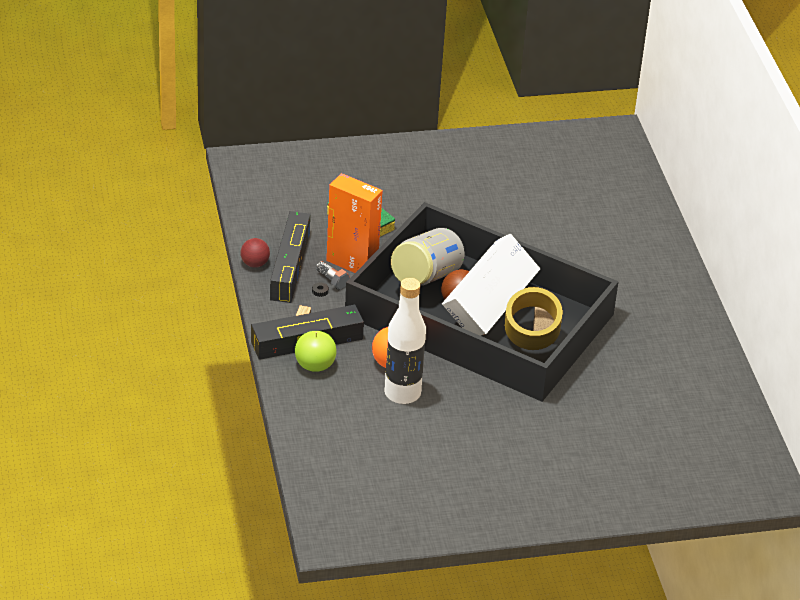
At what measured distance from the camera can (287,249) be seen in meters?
4.000

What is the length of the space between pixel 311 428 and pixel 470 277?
39.0cm

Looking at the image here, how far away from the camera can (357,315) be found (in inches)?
153.06

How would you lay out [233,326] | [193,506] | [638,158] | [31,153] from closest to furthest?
[638,158] < [193,506] < [233,326] < [31,153]

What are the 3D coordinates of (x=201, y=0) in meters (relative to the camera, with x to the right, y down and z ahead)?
(-0.450, -0.678, 5.283)

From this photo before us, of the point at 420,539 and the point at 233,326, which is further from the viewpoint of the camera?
the point at 233,326

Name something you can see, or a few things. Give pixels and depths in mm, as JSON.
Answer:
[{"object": "bolt", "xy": [333, 275], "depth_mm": 3990}]

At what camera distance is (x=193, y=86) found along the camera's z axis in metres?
5.708

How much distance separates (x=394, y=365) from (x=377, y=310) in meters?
0.178

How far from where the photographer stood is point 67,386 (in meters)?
4.883

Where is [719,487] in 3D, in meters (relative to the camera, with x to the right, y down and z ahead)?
(0.505, 0.296, 3.683)

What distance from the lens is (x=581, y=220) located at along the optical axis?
4174mm

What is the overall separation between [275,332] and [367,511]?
1.298 ft

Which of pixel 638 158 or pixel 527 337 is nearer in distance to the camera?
pixel 527 337

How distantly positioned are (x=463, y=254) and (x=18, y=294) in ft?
4.740

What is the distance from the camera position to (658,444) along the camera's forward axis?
3.750 meters

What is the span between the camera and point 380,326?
391.4 centimetres

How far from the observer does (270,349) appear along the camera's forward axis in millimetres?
3846
